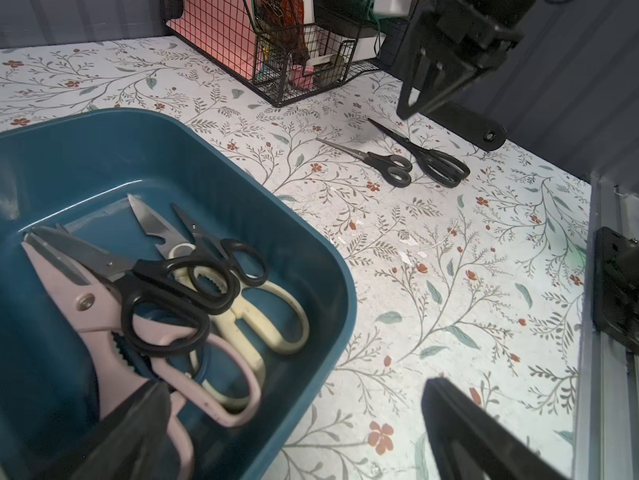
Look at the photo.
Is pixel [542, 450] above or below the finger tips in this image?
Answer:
Pixel [542, 450] appears below the finger tips in the image.
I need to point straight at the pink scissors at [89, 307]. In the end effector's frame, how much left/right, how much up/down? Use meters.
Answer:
You'd move 0.130 meters left and 0.026 meters down.
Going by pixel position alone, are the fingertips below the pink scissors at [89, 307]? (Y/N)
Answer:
Y.
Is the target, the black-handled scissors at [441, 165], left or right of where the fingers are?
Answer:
I'm going with right.
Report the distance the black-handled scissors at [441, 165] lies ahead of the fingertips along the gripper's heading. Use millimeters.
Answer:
I'd say 329 millimeters.
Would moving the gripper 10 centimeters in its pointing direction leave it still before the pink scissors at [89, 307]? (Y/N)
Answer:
N.
